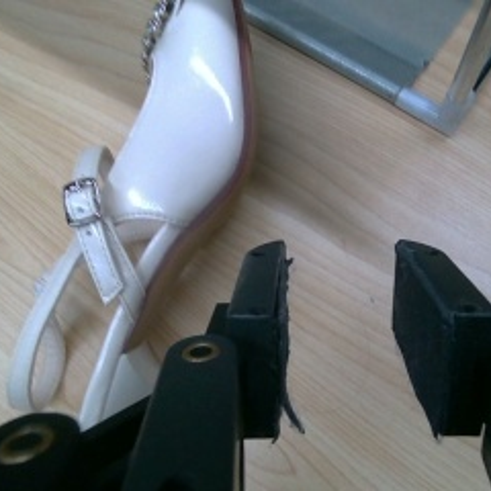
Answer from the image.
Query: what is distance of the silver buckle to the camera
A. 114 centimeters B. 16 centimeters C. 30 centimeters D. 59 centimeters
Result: B
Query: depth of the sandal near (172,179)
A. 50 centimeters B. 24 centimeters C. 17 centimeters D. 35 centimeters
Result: C
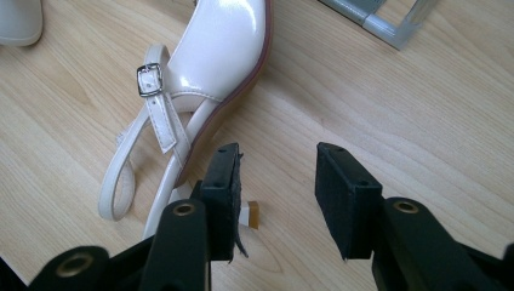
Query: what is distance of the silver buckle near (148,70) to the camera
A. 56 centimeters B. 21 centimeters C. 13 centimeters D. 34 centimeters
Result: C
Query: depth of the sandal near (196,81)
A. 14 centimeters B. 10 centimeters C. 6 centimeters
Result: A
